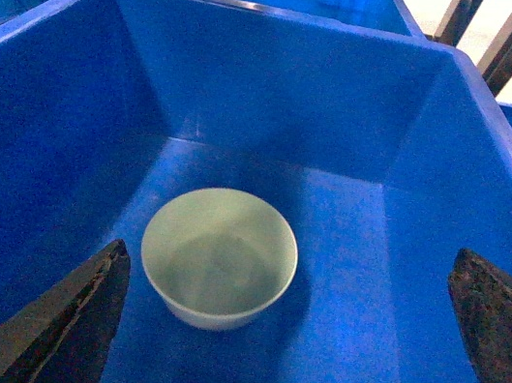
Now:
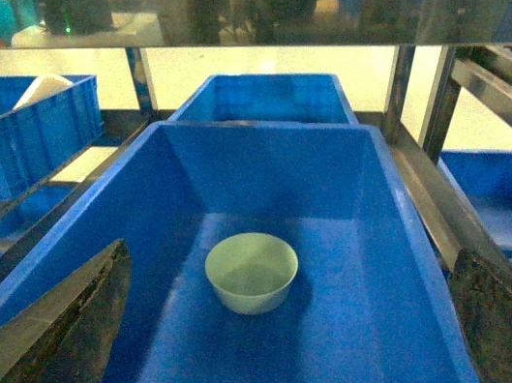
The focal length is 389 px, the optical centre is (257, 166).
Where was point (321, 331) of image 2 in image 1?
[318, 376]
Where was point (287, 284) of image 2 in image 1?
[277, 298]
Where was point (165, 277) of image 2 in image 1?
[87, 234]
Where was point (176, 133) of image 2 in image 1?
[135, 2]
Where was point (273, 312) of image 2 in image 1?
[244, 327]
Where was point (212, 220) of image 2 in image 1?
[175, 150]
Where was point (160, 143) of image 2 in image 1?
[106, 14]
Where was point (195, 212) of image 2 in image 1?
[152, 132]
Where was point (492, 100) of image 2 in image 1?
out of view
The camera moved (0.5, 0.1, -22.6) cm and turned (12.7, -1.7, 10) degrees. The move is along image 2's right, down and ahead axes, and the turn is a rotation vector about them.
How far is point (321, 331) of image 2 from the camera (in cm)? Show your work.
Match in image 1: (318, 376)
Lens distortion: small
Corrected for the turn = (318, 376) rotated by (-12.7, 1.7, -10) degrees = (391, 488)
Disparity in y = 488 - 331 = 157 px
Pixels from centre = 488 - 166 = 322 px
Depth = (focal length · move down - pixels from centre · move ahead) / disparity = (389 · 0.1 - 322 · (-22.6)) / 157 = (38.9 - (-7277.2)) / 157 = 7316.1 / 157 = 46.6 cm
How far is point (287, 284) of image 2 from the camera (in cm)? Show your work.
Match in image 1: (277, 298)
Lens distortion: small
Corrected for the turn = (277, 298) rotated by (-12.7, 1.7, -10) degrees = (325, 396)
Disparity in y = 396 - 284 = 112 px
Pixels from centre = 396 - 166 = 230 px
Depth = (focal length · move down - pixels from centre · move ahead) / disparity = (389 · 0.1 - 230 · (-22.6)) / 112 = (38.9 - (-5198)) / 112 = 5236.9 / 112 = 46.8 cm
